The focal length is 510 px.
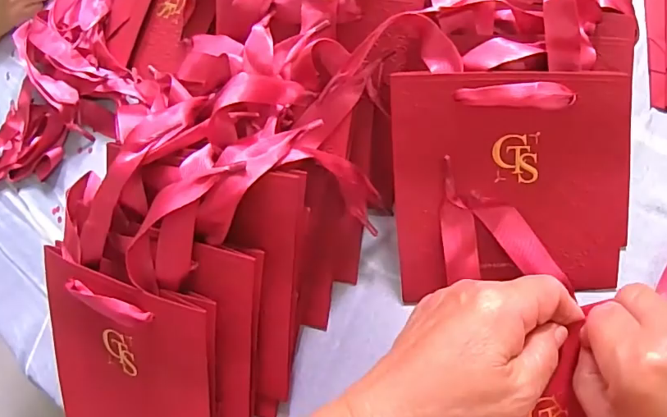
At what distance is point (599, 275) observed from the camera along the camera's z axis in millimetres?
270

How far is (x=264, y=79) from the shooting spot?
26.8 centimetres

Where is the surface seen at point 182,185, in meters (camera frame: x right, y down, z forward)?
(-0.078, -0.013, 0.251)

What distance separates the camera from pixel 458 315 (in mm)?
207

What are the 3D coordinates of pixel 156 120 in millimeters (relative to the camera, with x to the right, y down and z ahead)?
(-104, -50, 274)

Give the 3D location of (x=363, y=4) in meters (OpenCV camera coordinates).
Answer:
(0.011, -0.124, 0.293)

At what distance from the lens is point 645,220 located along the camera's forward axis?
0.293 metres

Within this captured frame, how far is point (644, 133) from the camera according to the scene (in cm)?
31.5

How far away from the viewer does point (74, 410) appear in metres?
0.322

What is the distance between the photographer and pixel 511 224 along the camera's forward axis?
0.278 metres

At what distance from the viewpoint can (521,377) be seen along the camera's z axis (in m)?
0.193

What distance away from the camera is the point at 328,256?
0.988 feet
